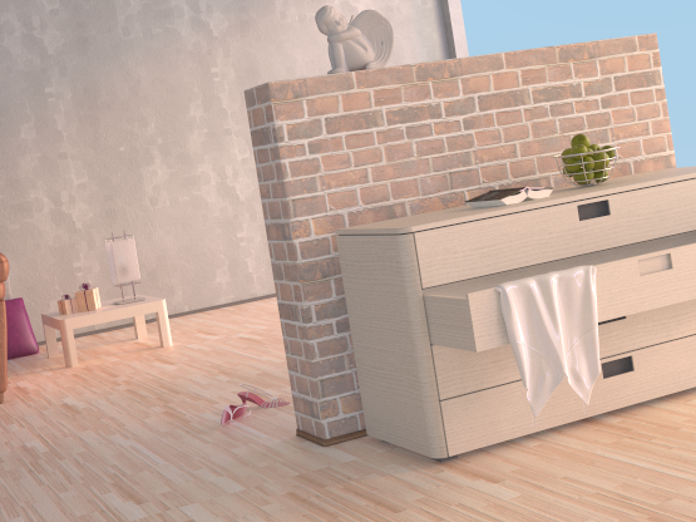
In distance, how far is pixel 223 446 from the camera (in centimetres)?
341

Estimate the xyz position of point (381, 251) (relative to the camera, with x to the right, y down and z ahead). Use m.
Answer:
(0.09, -0.03, 2.93)

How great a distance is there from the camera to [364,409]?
3.21 metres

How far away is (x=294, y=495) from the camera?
2.81 metres

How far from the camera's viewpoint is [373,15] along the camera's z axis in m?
3.33

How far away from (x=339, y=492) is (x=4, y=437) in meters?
1.74

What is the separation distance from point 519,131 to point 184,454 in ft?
4.71

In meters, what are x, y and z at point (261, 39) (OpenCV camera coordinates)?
(-0.55, -1.41, 7.02)

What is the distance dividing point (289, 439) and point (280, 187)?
77cm

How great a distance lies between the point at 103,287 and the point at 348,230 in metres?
3.82

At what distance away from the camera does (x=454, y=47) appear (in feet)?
24.7

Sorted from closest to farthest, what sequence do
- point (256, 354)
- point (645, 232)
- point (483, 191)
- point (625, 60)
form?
point (645, 232), point (483, 191), point (625, 60), point (256, 354)

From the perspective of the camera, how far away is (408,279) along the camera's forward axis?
2.84 metres

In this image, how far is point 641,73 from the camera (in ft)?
12.2

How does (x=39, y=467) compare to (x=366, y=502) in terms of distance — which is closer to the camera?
(x=366, y=502)

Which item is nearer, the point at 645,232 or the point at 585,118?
the point at 645,232

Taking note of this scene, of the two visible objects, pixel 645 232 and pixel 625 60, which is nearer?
pixel 645 232

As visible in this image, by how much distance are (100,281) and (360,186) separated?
368 centimetres

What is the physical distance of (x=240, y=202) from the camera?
22.9 feet

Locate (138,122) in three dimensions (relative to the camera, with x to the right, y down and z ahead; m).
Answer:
(-1.28, -0.84, 6.68)

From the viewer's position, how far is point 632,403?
3.13 metres

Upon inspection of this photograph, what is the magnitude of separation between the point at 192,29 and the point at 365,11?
3707mm

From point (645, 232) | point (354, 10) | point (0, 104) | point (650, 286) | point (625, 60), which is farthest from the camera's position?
point (354, 10)
